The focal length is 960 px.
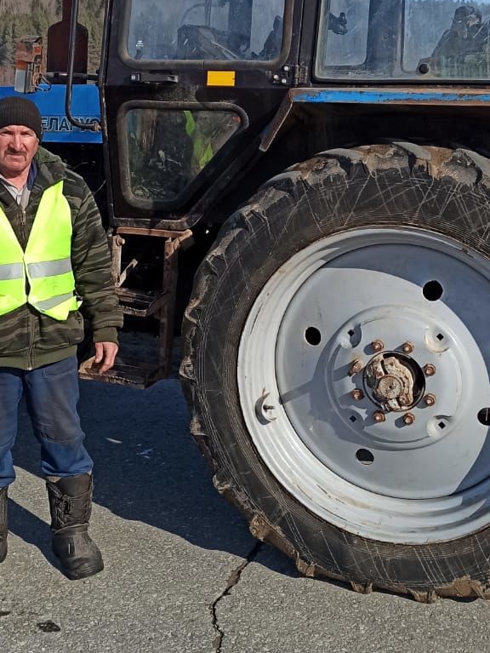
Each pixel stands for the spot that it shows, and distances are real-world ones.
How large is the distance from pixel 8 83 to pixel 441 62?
9.98ft

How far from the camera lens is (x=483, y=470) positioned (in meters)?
3.06

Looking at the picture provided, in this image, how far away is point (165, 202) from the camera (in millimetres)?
3523

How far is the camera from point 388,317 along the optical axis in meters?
3.06

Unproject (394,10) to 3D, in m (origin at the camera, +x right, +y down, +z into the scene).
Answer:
(0.49, -1.04, 3.07)

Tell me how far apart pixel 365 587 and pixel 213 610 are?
471 mm

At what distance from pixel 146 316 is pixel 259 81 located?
950 millimetres

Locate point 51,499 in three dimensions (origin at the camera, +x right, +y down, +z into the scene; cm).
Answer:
(-64, 57, 329)

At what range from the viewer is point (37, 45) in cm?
381

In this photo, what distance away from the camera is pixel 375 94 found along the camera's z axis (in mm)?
2983

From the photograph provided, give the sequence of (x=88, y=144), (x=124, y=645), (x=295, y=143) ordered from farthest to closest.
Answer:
(x=88, y=144)
(x=295, y=143)
(x=124, y=645)

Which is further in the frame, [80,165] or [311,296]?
[80,165]

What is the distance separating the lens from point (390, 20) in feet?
10.1

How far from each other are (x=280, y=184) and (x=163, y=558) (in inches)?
51.9

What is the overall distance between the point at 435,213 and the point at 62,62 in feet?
6.07

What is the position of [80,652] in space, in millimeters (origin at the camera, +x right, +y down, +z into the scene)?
(-462, 902, 2820)

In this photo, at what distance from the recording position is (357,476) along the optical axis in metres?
3.20

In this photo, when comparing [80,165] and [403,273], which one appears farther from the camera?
[80,165]

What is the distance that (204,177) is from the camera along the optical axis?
3.42m

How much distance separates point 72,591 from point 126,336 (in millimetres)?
1123

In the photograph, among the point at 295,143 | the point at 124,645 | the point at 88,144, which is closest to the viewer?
the point at 124,645

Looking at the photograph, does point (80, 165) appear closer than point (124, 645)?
No

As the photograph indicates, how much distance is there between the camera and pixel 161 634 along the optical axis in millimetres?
2891
